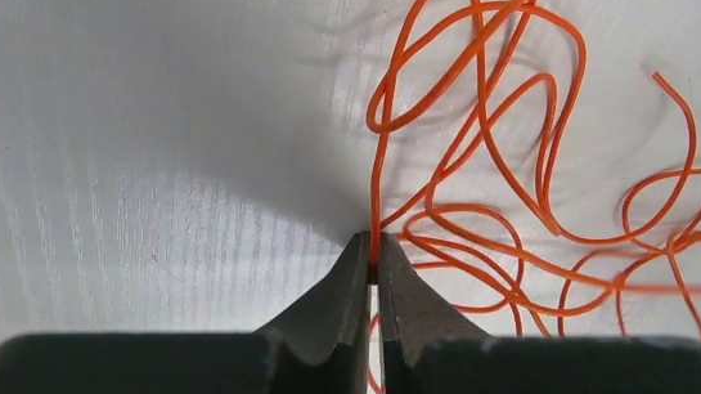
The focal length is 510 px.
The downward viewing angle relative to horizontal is 50°.
